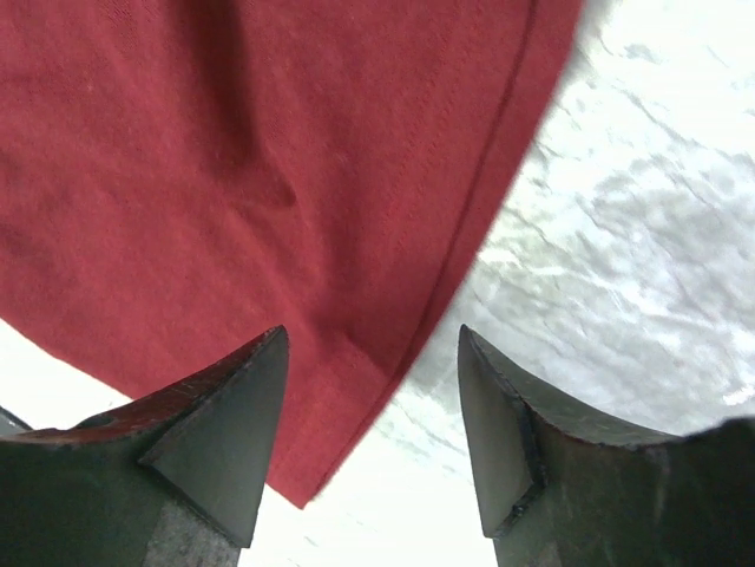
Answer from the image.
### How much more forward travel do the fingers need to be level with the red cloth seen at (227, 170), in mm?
Projected onto the approach axis, the distance from the fingertips to the red cloth seen at (227, 170) comes to 41 mm.

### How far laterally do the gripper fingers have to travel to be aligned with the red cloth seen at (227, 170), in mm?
The left/right displacement of the red cloth seen at (227, 170) relative to the tool tip is 47 mm to the left.

